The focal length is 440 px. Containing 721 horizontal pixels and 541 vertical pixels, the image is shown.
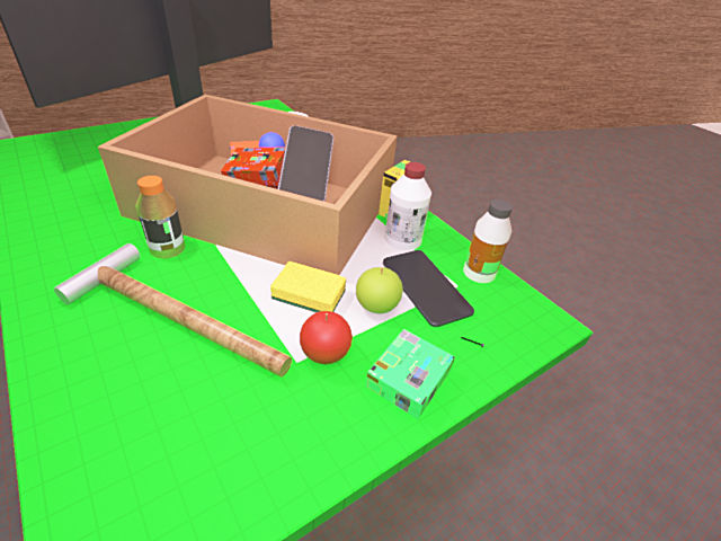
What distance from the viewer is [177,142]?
0.78 meters

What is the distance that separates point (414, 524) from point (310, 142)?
3.696ft

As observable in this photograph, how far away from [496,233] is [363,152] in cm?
29.7

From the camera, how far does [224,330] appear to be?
51.6cm

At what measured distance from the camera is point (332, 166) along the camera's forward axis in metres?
0.81

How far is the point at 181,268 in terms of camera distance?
63.1 cm

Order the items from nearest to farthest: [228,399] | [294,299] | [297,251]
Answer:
[228,399] → [294,299] → [297,251]

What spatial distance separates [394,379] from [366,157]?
439 millimetres

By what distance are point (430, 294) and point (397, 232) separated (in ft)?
0.41

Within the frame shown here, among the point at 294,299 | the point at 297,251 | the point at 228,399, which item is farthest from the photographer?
the point at 297,251

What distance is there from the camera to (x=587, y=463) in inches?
57.01

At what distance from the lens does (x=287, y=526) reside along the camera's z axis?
0.39 metres

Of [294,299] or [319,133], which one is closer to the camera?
[294,299]

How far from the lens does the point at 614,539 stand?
1277mm

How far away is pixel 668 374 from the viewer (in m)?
1.76

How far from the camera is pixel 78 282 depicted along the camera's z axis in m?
0.56

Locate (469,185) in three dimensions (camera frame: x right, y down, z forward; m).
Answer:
(0.705, -0.552, 2.846)

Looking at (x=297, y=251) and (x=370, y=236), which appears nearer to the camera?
(x=297, y=251)

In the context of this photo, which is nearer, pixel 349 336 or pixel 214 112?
pixel 349 336

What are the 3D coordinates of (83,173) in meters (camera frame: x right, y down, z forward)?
(-0.512, -0.180, 0.813)

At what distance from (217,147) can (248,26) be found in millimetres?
312

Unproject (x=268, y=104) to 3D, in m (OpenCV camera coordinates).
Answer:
(-0.238, -0.432, 1.140)

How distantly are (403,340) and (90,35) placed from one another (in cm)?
70.7
